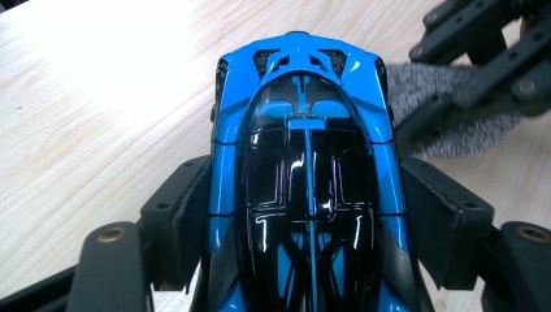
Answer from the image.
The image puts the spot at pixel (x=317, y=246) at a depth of 2.7 in.
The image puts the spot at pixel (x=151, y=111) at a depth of 8.8 in.
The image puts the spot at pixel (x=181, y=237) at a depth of 2.6 in.
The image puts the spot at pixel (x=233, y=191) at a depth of 3.2 in.
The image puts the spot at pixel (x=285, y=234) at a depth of 2.7 in.
